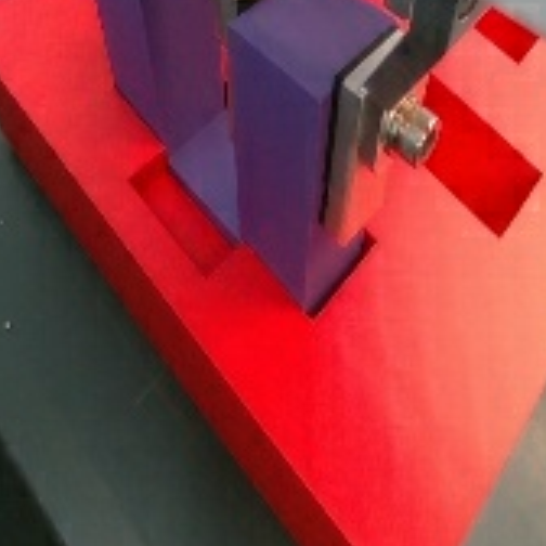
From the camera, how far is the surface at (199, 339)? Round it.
~16 centimeters
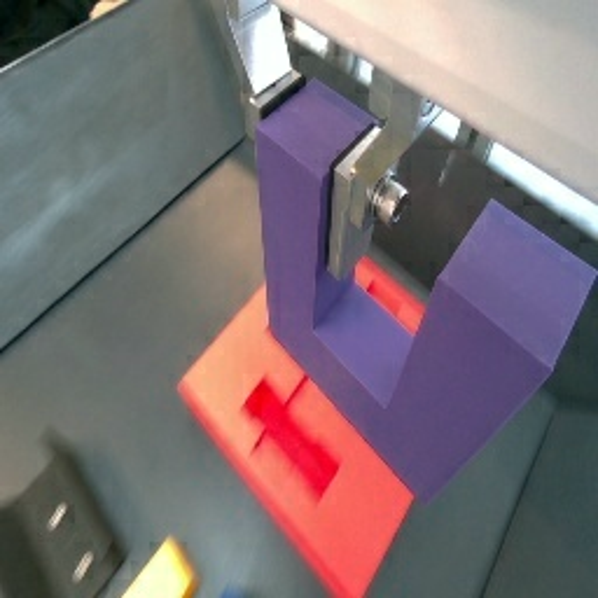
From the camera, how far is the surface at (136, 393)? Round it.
~43 centimeters
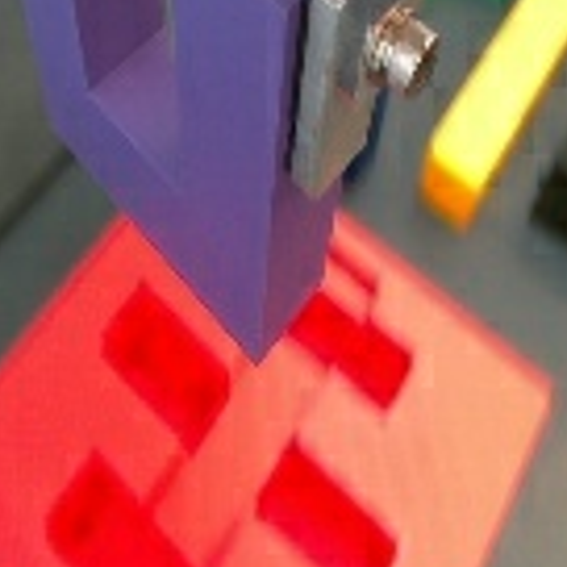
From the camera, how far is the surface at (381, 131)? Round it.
~45 centimeters
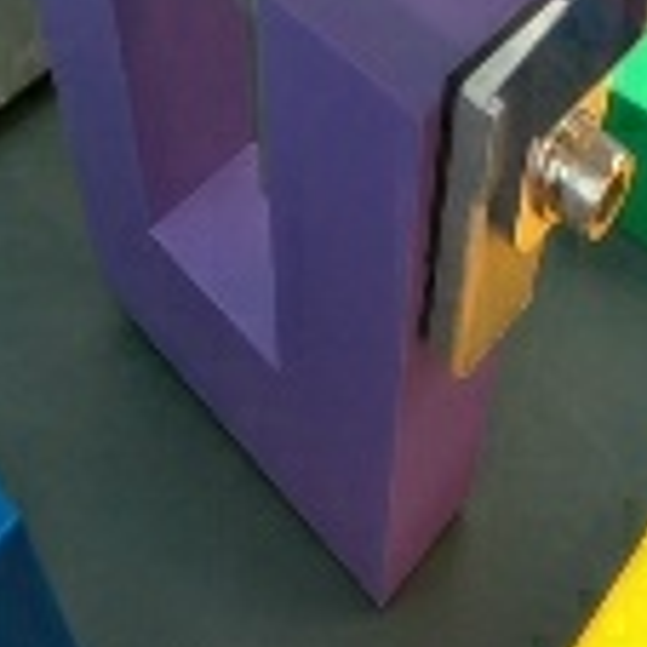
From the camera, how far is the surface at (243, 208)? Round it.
~21 centimeters
